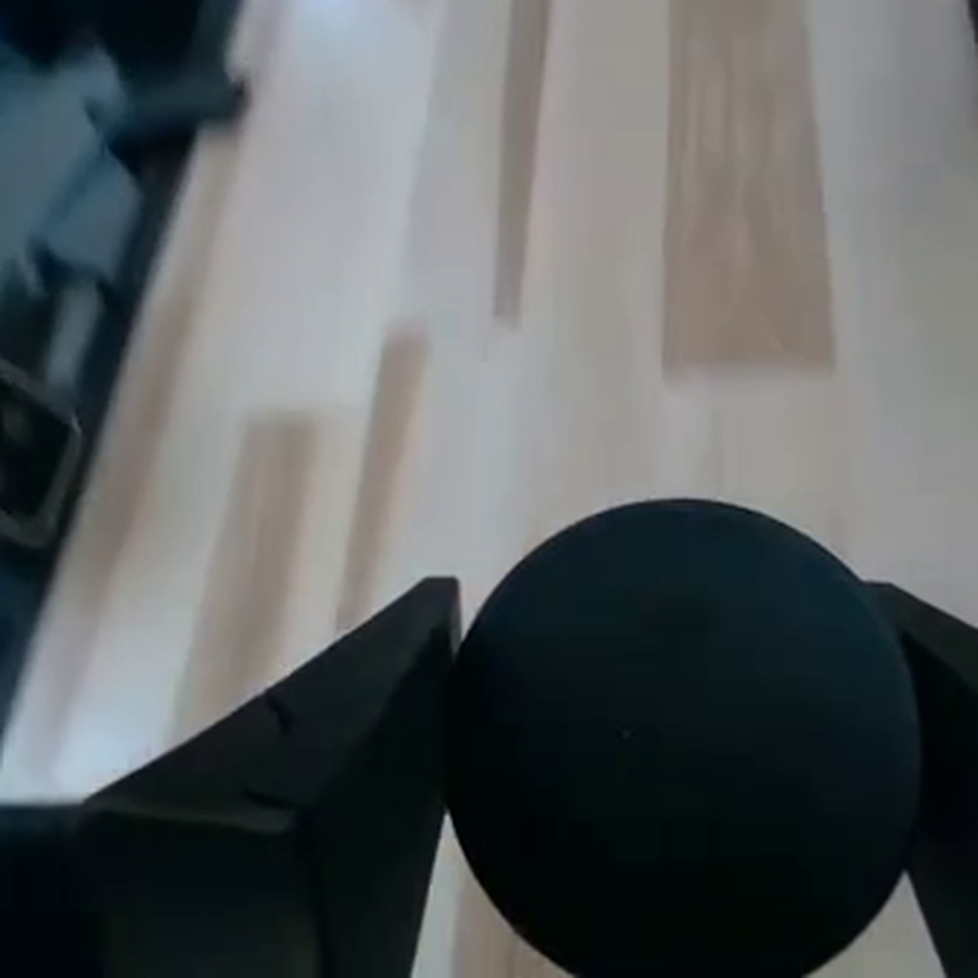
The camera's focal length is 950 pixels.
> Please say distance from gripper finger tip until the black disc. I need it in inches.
0.9 inches
